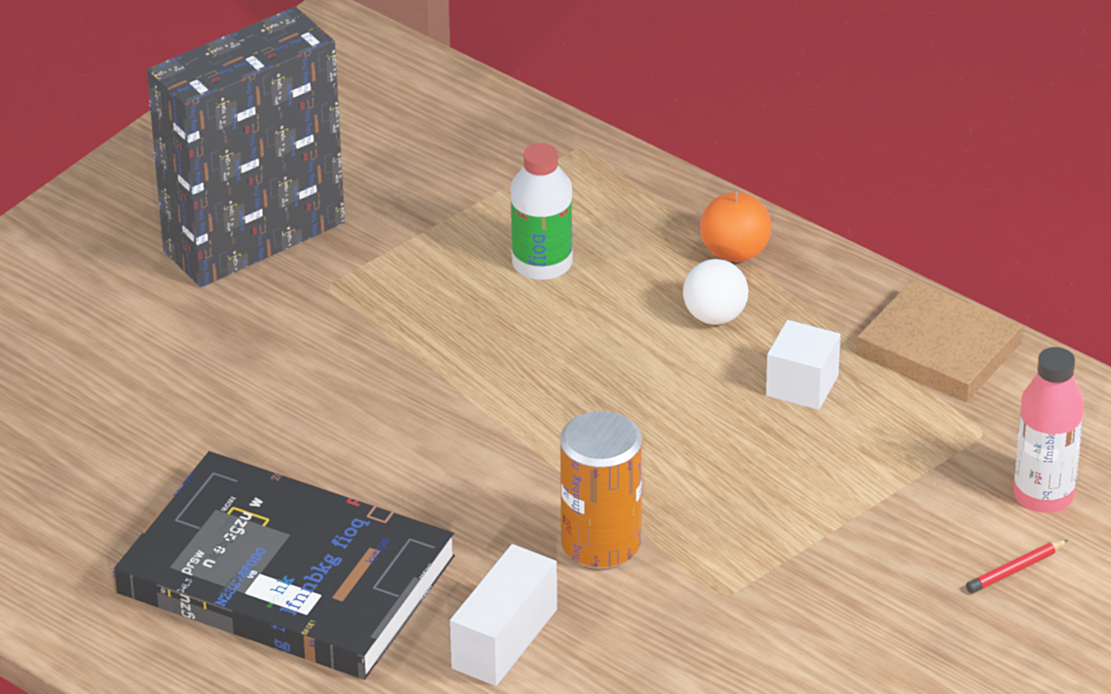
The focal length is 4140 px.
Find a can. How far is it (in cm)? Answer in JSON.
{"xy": [601, 489], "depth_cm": 334.0}
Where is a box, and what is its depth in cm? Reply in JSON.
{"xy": [246, 145], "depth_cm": 361.3}
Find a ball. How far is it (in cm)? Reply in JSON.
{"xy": [715, 291], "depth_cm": 359.5}
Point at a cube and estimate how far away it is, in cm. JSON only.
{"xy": [803, 364], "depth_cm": 352.2}
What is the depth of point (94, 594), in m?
3.386
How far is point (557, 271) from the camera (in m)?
3.681
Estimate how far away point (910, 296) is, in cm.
362.7
